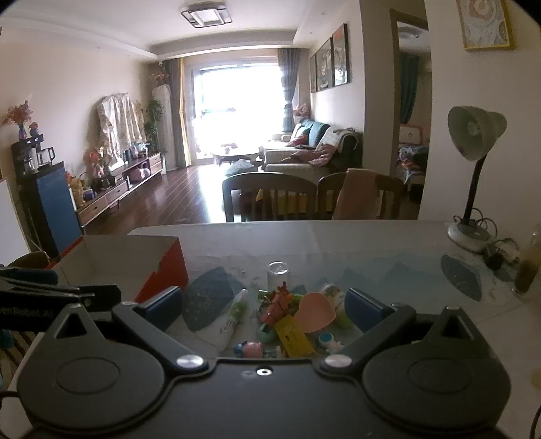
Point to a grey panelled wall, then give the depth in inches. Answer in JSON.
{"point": null, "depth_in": null}

